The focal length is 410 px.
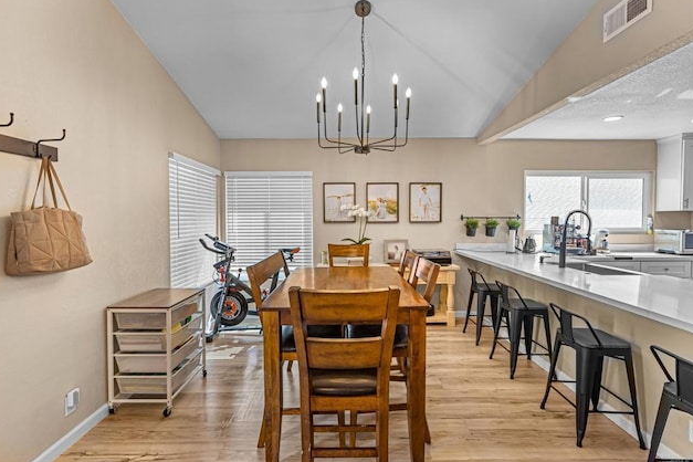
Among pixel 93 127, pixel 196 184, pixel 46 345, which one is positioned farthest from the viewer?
pixel 196 184

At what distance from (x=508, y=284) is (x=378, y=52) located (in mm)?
2645

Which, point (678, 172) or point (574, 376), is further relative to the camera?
point (678, 172)

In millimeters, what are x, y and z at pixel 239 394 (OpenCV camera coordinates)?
(-799, 1215, 3051)

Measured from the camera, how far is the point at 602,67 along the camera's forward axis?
109 inches

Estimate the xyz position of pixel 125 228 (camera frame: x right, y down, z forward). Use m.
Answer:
(-1.58, -0.02, 2.92)

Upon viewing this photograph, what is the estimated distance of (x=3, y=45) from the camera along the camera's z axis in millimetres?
1883

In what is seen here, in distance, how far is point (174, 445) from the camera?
2378mm

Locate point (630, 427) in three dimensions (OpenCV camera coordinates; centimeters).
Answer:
(170, 118, 247)

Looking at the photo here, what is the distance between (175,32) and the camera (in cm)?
318

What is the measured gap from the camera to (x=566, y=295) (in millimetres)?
3169

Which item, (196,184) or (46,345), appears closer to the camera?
(46,345)

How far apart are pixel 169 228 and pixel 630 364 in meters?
3.52

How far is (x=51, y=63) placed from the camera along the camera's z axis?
2.20m

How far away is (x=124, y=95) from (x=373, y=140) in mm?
2917

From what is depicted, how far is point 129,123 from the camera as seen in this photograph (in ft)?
9.90

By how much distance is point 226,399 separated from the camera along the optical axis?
116 inches

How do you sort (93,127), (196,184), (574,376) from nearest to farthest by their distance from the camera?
(93,127) < (574,376) < (196,184)

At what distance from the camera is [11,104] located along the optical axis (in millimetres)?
1938

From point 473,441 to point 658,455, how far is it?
0.95 m

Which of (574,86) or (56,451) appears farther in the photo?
(574,86)

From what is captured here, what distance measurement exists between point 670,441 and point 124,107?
12.9ft

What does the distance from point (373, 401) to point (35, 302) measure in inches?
69.5
